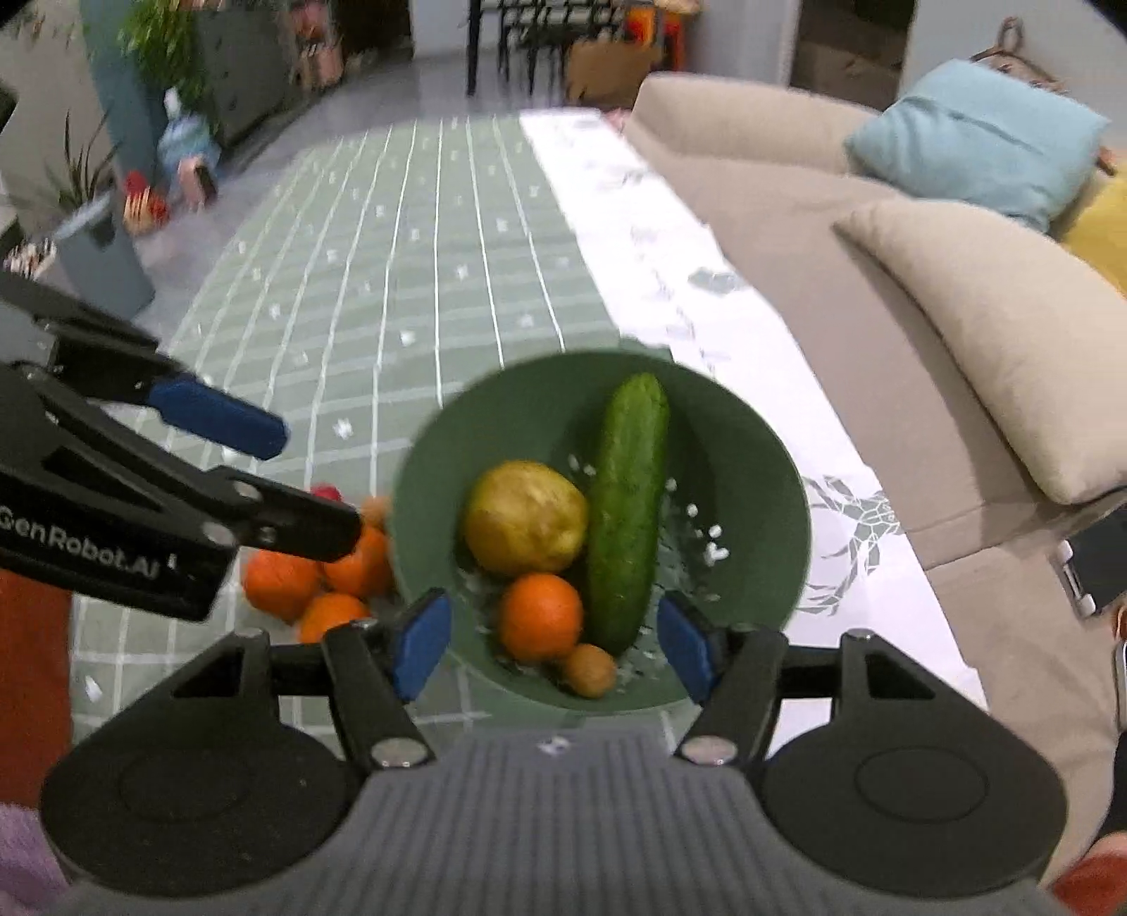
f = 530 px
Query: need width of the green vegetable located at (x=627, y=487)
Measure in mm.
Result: 35 mm wide.
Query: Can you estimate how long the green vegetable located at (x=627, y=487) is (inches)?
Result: Around 5.8 in long.
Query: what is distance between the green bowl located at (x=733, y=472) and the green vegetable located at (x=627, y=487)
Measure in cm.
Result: approx 6.7 cm
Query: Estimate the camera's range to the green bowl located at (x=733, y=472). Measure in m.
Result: I'd say 0.281 m.
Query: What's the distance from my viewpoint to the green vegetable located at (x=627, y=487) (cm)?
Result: The camera is 26.0 cm from the green vegetable located at (x=627, y=487).
